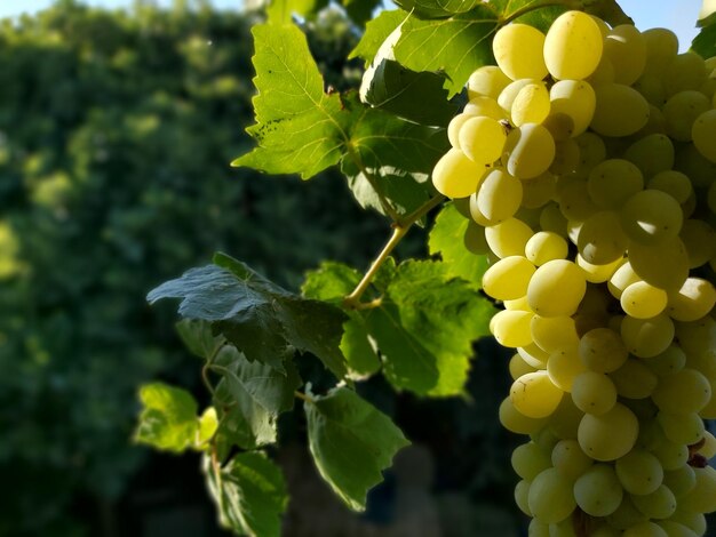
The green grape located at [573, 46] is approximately 1.8 cm in width.
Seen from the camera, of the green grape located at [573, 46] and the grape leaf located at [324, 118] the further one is the grape leaf.
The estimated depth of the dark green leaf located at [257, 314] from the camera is 45.7 cm.
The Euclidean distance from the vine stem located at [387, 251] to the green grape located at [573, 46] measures 12.1 cm.
